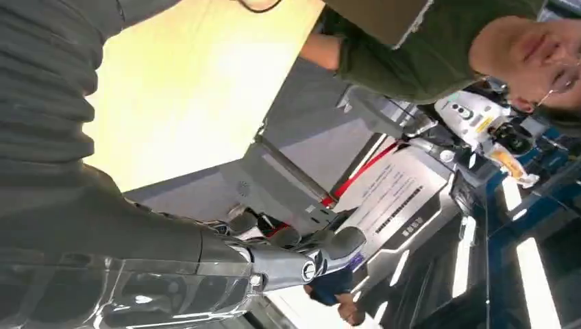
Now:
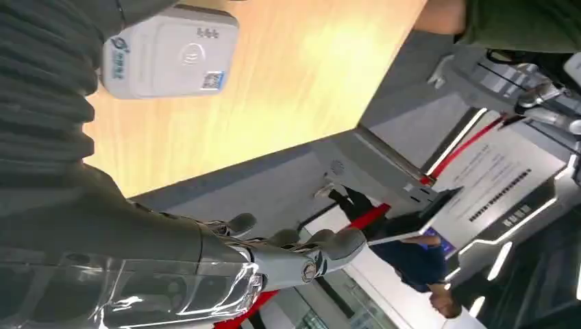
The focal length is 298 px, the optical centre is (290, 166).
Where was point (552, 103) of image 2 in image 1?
[429, 134]
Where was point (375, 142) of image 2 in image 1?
[284, 163]
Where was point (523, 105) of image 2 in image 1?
[407, 135]
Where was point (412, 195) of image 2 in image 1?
[312, 216]
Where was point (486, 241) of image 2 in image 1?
[389, 250]
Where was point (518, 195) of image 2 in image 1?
[414, 208]
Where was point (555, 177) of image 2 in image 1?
[440, 193]
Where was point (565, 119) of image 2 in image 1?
[437, 149]
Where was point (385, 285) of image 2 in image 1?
[296, 302]
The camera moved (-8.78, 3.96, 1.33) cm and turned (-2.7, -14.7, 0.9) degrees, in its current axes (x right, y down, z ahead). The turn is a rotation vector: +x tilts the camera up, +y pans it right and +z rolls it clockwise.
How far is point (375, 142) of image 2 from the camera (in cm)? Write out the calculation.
Same point in image 1: (284, 163)
Lens distortion: small
With the camera's turn undone = (284, 163) rotated by (2.7, 14.7, -0.9) degrees = (362, 148)
Disparity in x = 362 - 375 = -13 px
Pixels from centre = 362 - 290 = 72 px
Depth = (focal length × move right - pixels from centre × move ahead) / disparity = (298 × (-8.78) - 72 × 1.33) / (-13) = (-2616.44 - 95.76) / (-13) = -2712.2 / (-13) = 208.6 cm
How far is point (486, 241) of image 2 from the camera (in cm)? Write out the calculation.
Same point in image 1: (389, 250)
Lens distortion: small
With the camera's turn undone = (389, 250) rotated by (2.7, 14.7, -0.9) degrees = (483, 243)
Disparity in x = 483 - 486 = -3 px, too small to triangulate
Estimated depth ≈ 765.7 cm
